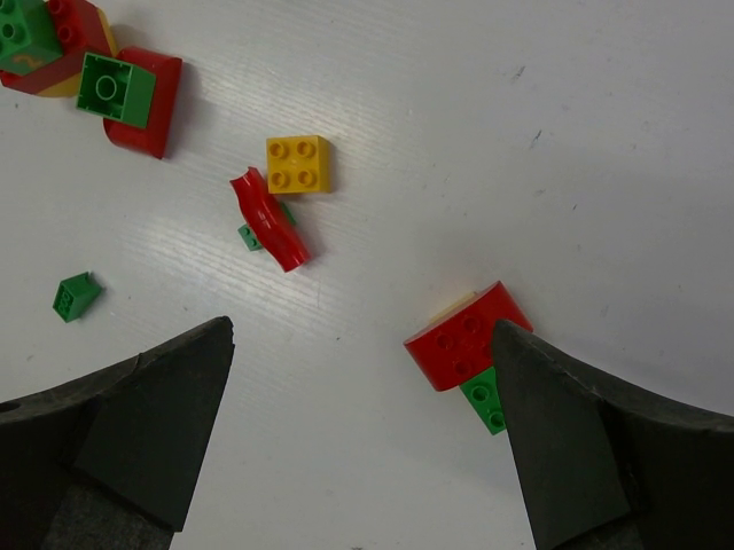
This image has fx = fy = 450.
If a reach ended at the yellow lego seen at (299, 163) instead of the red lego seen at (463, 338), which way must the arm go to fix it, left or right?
right

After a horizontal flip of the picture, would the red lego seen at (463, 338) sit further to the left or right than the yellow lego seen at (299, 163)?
left

